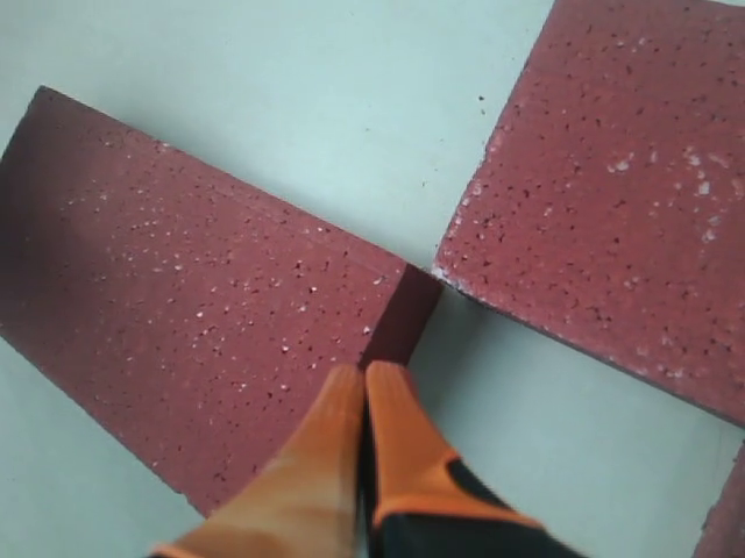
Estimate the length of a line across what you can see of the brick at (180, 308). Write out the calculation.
Real span ≈ 11.5 cm
Opposite edges: (117, 438), (242, 183)
Span in pixels = √((242 − 117)² + (438 − 183)²) = 284 px
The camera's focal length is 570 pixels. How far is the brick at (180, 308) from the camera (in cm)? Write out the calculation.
Distance from the camera = focal length × real span ÷ span in pixels = 570 × 11.5 ÷ 284 = 23.1 cm
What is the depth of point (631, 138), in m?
0.185
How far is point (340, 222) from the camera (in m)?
0.273
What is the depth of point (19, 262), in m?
0.284
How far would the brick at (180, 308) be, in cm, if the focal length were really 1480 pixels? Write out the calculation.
Distance from the camera = focal length × real span ÷ span in pixels = 1480 × 11.5 ÷ 284 = 59.9 cm
